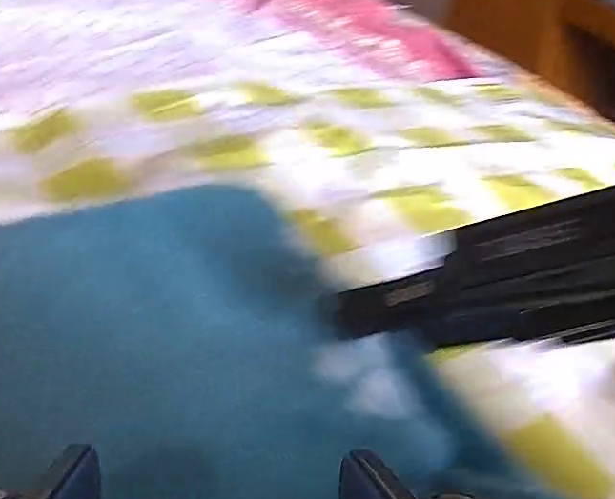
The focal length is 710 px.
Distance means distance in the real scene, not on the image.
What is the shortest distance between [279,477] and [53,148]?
40.4 centimetres

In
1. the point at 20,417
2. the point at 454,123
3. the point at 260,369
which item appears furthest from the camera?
the point at 454,123

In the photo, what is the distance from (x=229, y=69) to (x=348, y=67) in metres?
0.18

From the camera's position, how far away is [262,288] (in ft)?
0.92

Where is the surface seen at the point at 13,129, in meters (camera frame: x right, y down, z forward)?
(-0.246, -0.106, 0.561)

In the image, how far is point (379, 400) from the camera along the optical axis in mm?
249

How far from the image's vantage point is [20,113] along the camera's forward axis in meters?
0.59

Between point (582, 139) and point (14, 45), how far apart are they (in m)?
0.66

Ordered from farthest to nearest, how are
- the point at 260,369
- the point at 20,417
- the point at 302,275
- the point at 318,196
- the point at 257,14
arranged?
the point at 257,14, the point at 318,196, the point at 302,275, the point at 260,369, the point at 20,417

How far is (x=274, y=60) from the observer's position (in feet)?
2.64

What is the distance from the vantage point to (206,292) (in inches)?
10.68

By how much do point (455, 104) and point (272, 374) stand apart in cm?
59.9

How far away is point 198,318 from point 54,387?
2.44 inches

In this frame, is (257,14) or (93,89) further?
(257,14)

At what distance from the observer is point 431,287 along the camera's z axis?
22.2cm

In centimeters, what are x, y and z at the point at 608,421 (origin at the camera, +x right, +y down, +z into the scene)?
(16.5, 8.9, 35.1)

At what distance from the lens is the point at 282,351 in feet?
0.85

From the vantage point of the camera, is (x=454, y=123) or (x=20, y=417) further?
(x=454, y=123)

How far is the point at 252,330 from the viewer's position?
26.2 centimetres

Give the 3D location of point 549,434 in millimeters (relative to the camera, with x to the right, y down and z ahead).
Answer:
(125, 92, 339)

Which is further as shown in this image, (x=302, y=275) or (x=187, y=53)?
(x=187, y=53)

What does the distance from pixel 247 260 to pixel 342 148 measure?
0.32 meters

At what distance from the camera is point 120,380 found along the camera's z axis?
0.752 ft
